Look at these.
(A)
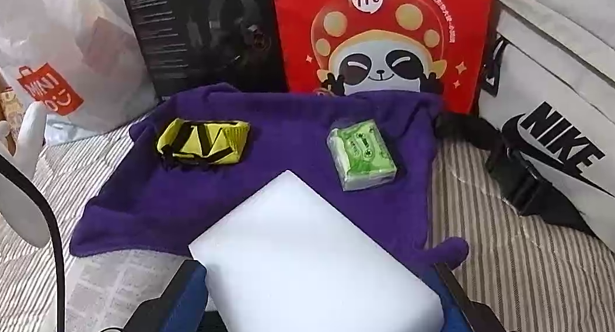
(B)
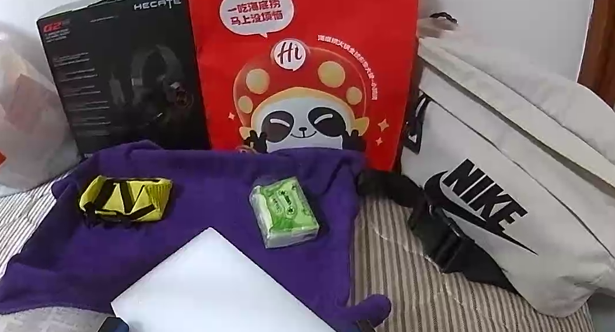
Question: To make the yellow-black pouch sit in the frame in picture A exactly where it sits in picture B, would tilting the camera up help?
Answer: Yes.

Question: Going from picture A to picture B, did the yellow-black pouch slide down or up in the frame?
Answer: Down.

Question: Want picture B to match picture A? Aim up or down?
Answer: Down.

